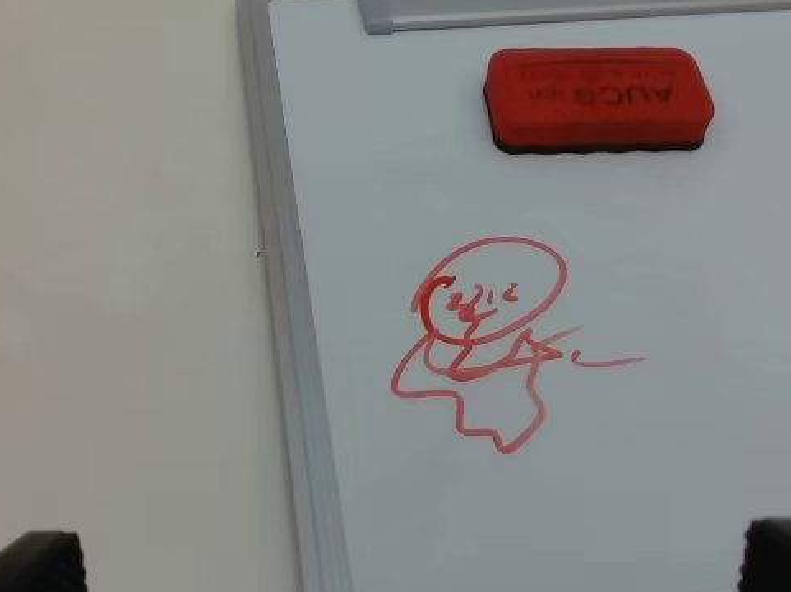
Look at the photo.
(1) If the gripper ignored the item closer to the image's top edge, which of the eraser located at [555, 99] or the scribble would it pick?
Solution: The scribble.
(2) Sweeping sideways from the photo's centre, which direction gets you to the edge without ever passing the eraser, left or right?
Solution: Left.
(3) With sorted(objs, key=lambda o: o.x), would the eraser appear before or after a detection at the image's centre column?
Solution: After.
